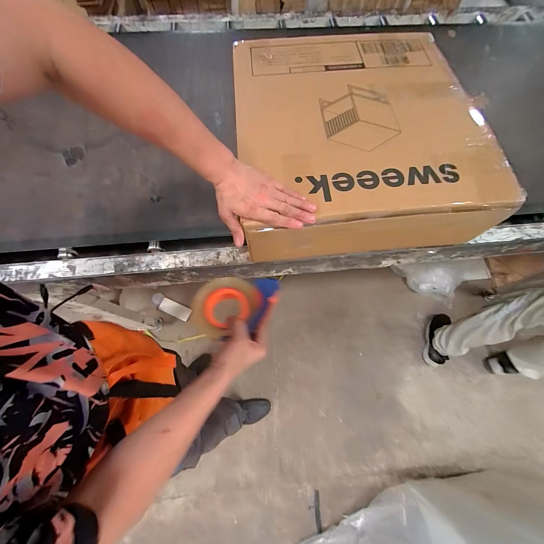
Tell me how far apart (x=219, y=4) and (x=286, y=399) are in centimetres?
217.0

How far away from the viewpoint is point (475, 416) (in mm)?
1141

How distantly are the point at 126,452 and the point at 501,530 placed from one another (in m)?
1.166

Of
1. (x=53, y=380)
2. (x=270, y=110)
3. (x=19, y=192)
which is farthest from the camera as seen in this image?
(x=19, y=192)

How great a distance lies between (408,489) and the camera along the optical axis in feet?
3.204

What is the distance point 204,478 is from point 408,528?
81.5cm

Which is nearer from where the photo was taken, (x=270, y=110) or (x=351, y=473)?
(x=270, y=110)

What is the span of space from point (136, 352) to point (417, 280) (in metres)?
1.351

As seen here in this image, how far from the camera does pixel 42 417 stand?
242 mm

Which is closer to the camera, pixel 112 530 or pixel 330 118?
pixel 112 530

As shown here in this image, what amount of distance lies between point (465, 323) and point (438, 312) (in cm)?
34.4

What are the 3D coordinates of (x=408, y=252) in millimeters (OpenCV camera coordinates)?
(327, -46, 572)

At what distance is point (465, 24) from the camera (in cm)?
88.5

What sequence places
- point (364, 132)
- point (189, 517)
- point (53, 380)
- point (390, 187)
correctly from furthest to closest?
point (189, 517) → point (364, 132) → point (390, 187) → point (53, 380)

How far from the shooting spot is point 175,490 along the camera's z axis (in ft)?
3.416

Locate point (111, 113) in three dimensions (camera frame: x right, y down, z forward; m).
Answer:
(-0.178, -0.175, 0.264)

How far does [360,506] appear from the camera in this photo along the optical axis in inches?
39.94

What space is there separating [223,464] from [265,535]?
1.047 ft

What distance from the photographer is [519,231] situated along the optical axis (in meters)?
0.579

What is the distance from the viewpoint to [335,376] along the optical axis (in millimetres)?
1176

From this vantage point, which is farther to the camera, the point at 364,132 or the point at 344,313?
the point at 344,313

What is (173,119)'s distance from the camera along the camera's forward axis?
290 millimetres

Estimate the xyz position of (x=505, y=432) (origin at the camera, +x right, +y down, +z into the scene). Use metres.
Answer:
(1.082, 0.742, 1.107)
